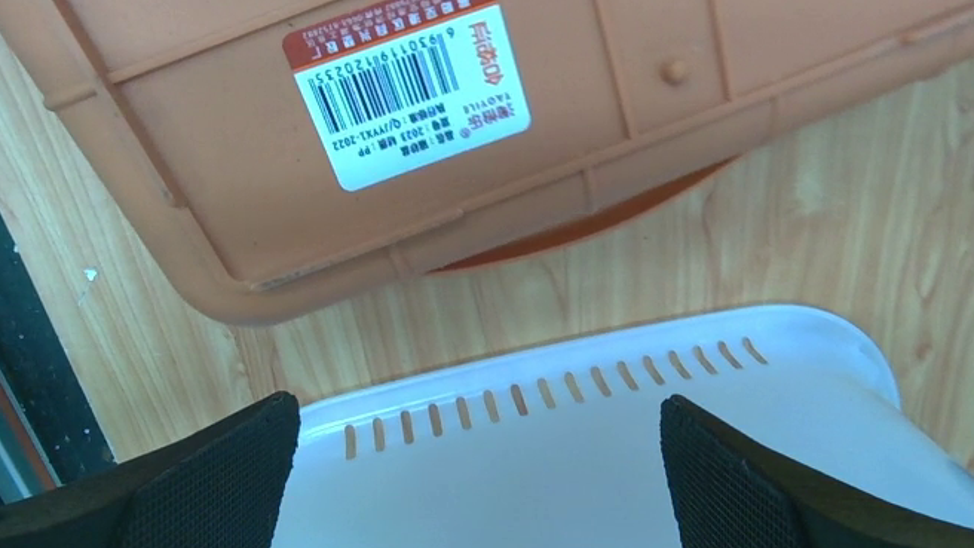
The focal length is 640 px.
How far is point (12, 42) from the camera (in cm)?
10.5
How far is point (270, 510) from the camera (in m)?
0.133
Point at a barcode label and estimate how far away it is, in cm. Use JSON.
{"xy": [391, 83], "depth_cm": 11.7}
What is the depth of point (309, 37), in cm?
11.1
